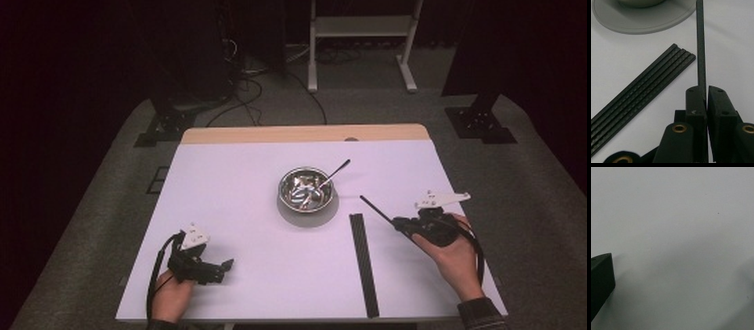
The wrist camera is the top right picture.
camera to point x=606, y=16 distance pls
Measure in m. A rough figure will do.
Estimated at 0.25m.
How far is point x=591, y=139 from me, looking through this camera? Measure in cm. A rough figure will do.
16cm.
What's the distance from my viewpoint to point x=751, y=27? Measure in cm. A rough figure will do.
Approximately 21cm.
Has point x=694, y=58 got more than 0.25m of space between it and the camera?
No.
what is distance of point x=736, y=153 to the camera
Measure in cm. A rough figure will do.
Roughly 7cm.
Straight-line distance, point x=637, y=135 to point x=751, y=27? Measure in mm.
The distance is about 182mm.
